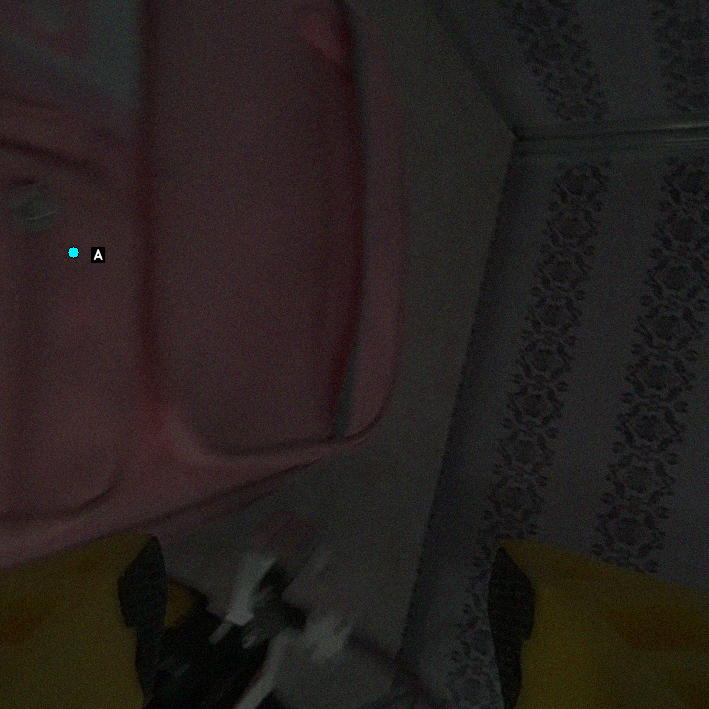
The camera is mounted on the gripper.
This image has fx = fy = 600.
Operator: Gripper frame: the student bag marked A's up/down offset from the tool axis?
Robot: 1.5 cm up
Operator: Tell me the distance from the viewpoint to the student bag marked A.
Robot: 19.4 cm
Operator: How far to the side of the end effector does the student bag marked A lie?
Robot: 8.2 cm to the left
